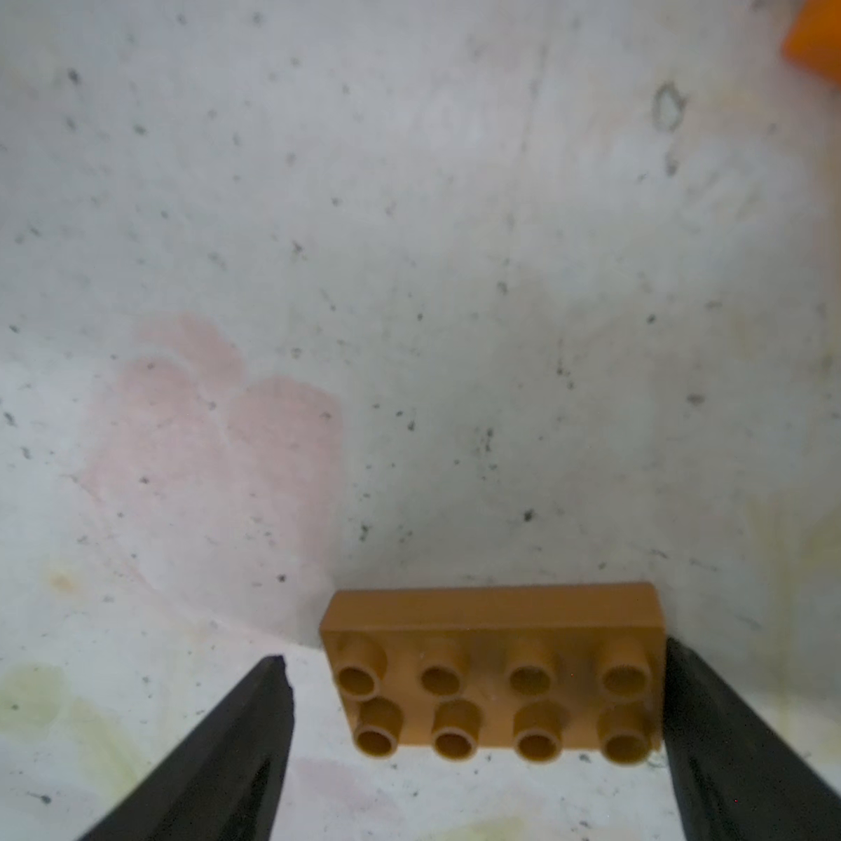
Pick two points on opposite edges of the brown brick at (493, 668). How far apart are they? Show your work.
True size: about 3.4 cm
Edges: (493, 588), (493, 748)
Size in the image = 748 - 588 = 160 px
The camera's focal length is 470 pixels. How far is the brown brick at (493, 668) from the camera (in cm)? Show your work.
Depth = focal length * true size / size in the image = 470 * 3.4 / 160 = 10.0 cm
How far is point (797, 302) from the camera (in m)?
0.068
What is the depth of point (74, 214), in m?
0.075
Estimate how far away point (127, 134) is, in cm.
6.9
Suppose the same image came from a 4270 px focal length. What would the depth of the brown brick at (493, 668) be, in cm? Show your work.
Depth = focal length * true size / size in the image = 4270 * 3.4 / 160 = 90.7 cm
